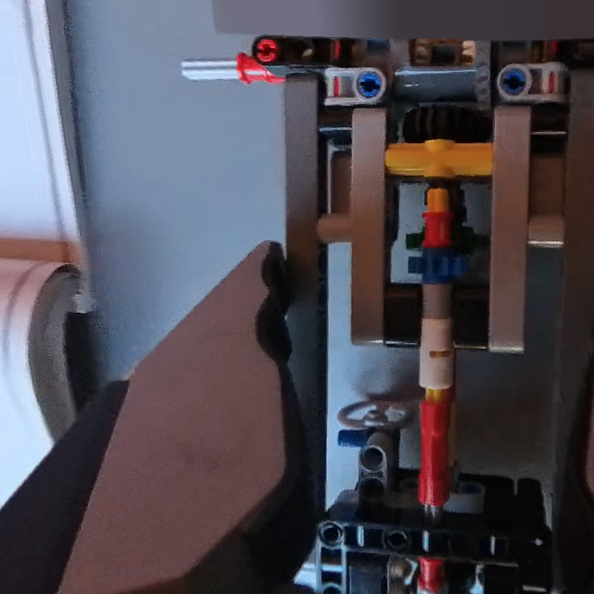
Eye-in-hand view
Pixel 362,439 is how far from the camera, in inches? 6.0
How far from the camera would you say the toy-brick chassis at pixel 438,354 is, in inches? 4.8
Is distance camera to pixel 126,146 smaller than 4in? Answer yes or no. no
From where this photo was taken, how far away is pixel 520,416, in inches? 6.6
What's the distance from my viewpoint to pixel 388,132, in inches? 4.9
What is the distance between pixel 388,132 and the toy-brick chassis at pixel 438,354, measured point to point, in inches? 2.0
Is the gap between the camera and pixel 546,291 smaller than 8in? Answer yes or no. yes
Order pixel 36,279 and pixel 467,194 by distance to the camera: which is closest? pixel 467,194
